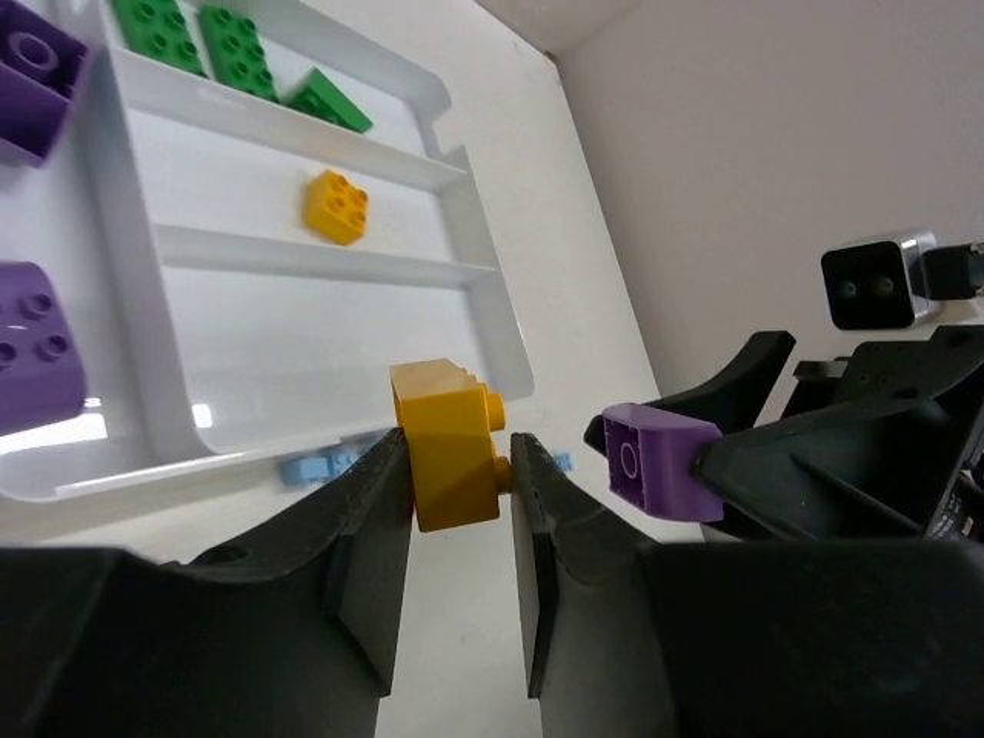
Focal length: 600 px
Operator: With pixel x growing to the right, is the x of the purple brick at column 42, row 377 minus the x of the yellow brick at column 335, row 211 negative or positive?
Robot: negative
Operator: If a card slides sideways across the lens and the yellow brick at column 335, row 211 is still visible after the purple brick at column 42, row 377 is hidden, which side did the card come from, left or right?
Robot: left
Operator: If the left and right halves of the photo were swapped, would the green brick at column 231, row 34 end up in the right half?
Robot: yes
